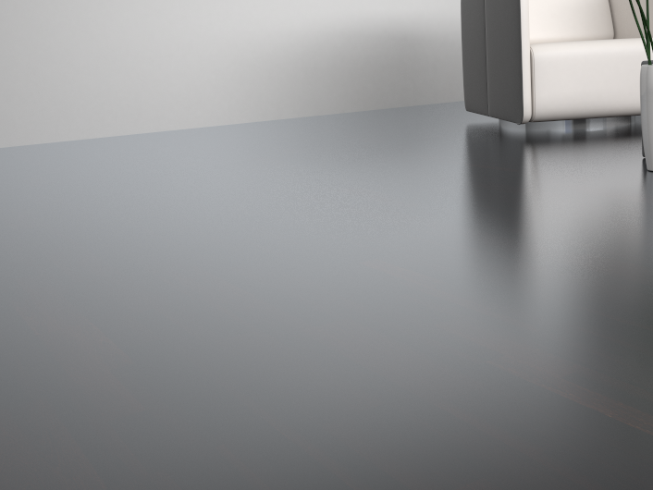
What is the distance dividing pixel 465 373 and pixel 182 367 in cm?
37

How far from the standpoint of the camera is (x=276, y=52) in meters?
4.72

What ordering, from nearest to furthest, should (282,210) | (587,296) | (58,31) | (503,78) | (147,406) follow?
(147,406)
(587,296)
(282,210)
(503,78)
(58,31)

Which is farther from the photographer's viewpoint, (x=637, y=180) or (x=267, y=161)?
(x=267, y=161)

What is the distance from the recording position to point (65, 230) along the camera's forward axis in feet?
6.59

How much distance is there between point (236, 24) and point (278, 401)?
3879 mm

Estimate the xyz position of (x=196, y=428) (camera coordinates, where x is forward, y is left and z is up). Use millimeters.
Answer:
(931, 141, -197)

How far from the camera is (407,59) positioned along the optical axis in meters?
5.20

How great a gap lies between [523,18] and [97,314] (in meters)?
2.42

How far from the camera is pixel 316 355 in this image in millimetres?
1114

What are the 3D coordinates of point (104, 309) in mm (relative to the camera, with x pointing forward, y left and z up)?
(1375, 362, -102)

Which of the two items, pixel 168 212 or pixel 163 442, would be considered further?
pixel 168 212

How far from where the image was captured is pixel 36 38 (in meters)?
4.04

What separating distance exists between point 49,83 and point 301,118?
1416mm

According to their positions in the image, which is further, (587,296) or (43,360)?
(587,296)

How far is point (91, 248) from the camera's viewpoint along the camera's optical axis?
5.94ft

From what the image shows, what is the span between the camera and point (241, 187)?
8.15 feet

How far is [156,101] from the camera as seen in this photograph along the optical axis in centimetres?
441

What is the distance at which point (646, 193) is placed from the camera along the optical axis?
79.7 inches

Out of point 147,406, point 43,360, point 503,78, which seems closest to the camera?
point 147,406

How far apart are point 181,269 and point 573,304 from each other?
2.42ft

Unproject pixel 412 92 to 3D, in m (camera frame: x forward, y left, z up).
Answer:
(5.27, -0.56, 1.00)

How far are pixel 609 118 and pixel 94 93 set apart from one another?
2.57 m
